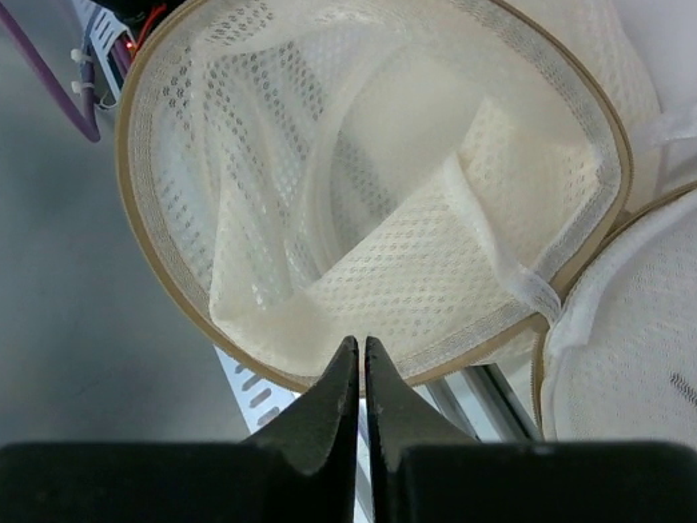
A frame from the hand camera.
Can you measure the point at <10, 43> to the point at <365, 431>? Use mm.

I get 579 mm.

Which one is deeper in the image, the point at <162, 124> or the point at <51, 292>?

Probably the point at <51, 292>.

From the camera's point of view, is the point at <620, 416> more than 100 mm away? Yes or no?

Yes

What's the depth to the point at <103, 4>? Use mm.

Its depth is about 344 mm.

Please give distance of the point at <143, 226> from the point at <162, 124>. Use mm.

Roughly 39 mm in a straight line.

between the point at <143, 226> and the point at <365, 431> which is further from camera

The point at <143, 226>, I'd say.

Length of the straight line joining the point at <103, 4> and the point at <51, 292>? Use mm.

Roughly 222 mm in a straight line.

